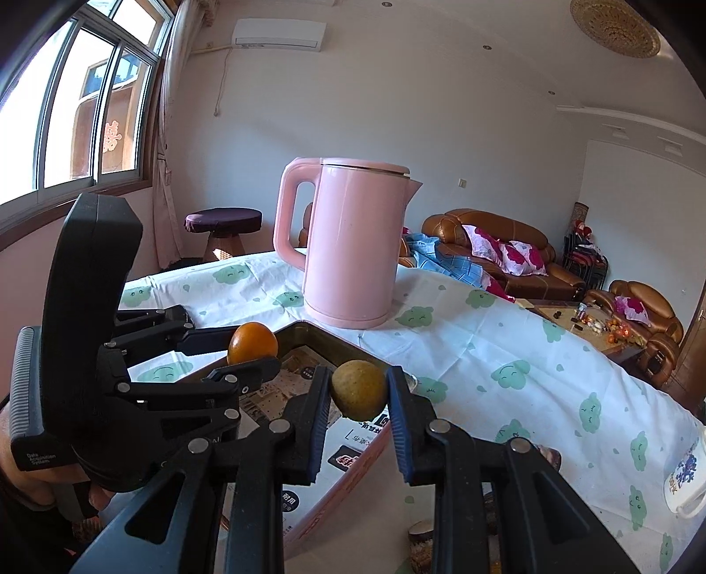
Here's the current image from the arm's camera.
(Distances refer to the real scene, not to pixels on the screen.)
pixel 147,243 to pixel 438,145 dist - 277.8 centimetres
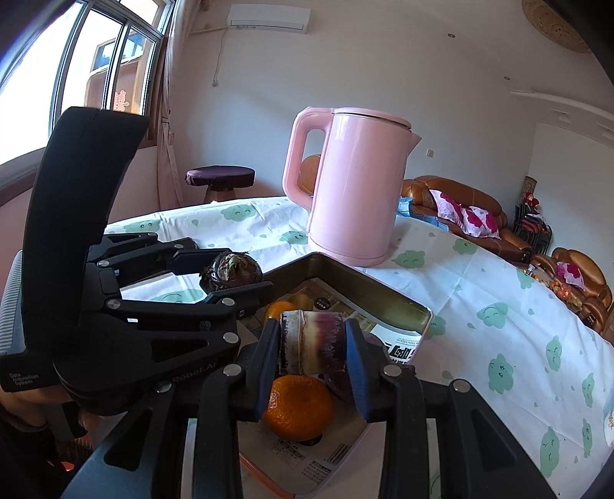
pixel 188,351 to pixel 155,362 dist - 1.8 centimetres
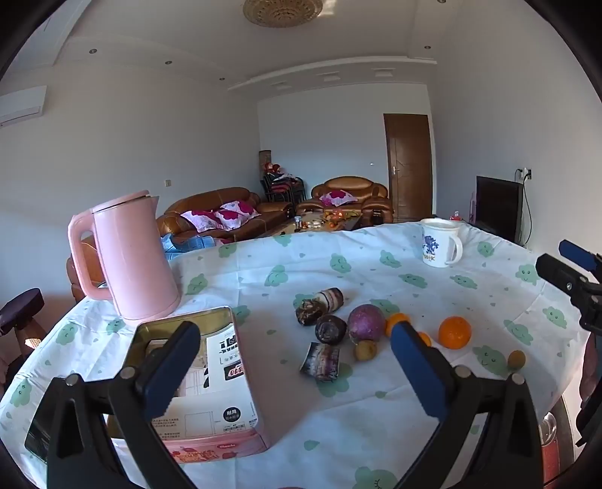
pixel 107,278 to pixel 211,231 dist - 205.0 centimetres
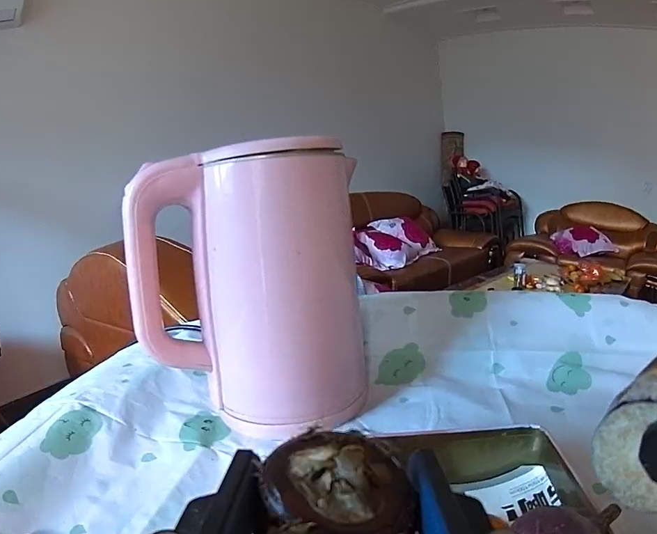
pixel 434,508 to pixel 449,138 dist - 491.9 centimetres
